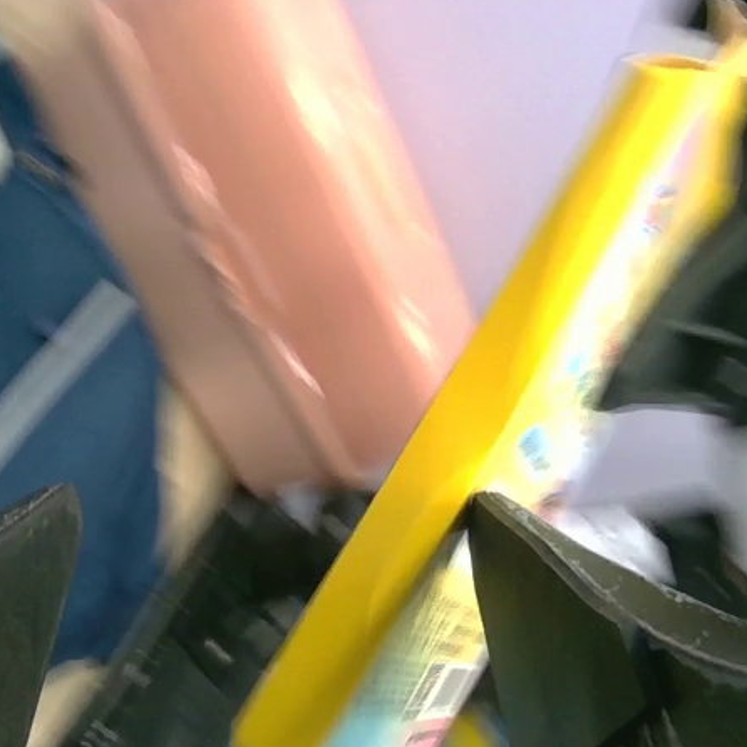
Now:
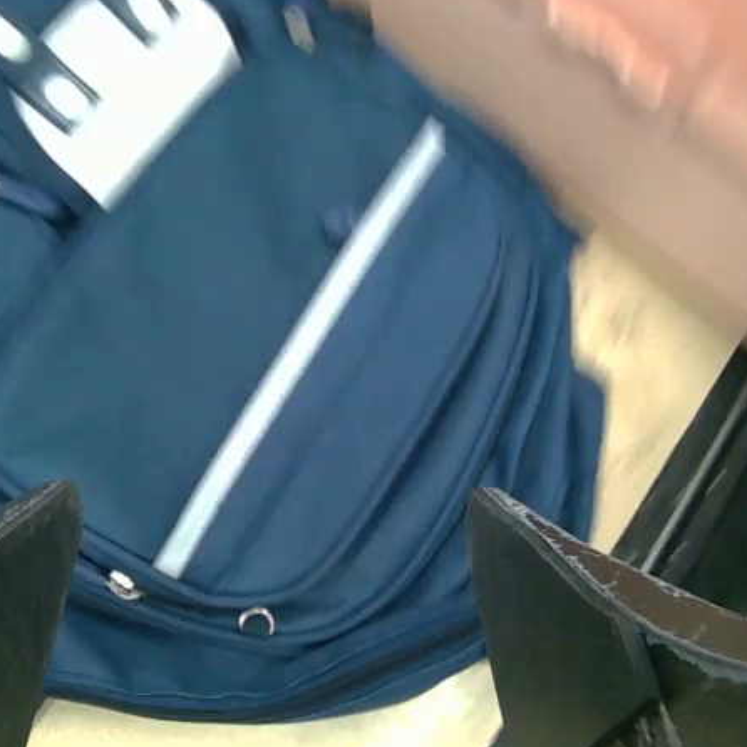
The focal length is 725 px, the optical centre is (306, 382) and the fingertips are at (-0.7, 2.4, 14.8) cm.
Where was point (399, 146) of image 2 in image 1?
[88, 289]
